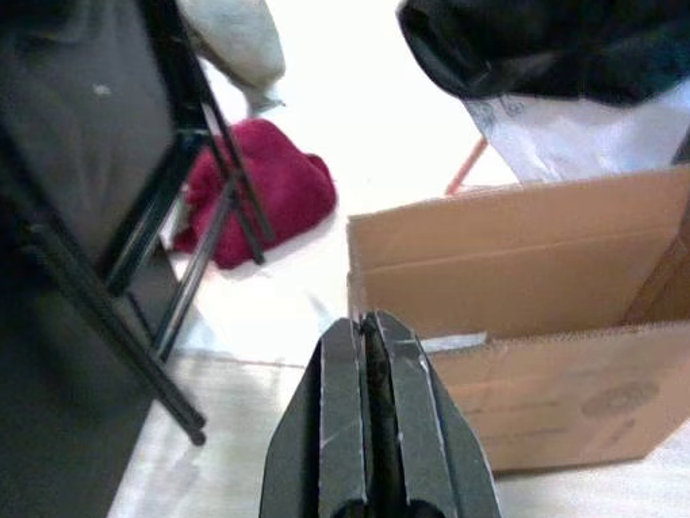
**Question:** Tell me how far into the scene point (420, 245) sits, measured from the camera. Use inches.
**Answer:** approx. 25.3 inches

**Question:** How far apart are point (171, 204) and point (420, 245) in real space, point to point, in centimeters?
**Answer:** approx. 35.7 centimeters

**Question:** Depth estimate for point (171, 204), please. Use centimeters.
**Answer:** approx. 76.9 centimeters

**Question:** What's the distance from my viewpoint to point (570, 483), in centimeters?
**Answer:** approx. 78.9 centimeters

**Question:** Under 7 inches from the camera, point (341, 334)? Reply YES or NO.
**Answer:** YES

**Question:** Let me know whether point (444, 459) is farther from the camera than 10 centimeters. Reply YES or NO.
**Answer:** NO

